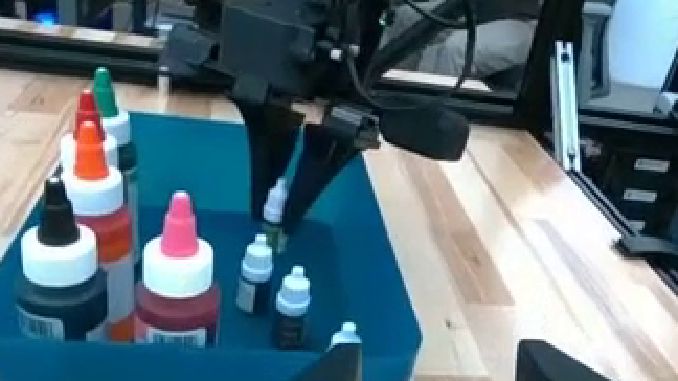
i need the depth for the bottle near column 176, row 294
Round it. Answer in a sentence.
The camera is 27 cm from the bottle near column 176, row 294.
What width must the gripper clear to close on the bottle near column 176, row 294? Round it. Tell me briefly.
Looks like 3 cm.
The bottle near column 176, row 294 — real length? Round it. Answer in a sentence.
My estimate is 6 cm.
